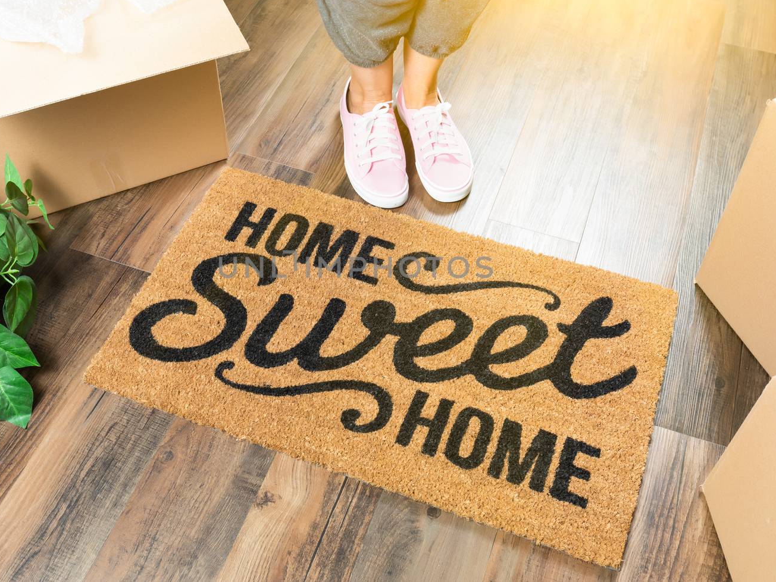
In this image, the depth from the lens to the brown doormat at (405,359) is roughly 1.38 metres.
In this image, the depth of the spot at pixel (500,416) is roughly 1.33 metres.
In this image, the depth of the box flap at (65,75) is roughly 1.30 metres.
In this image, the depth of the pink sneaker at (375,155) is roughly 1.56 metres.
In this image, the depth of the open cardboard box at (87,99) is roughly 1.38 metres.
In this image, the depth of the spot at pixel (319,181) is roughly 1.59 metres.
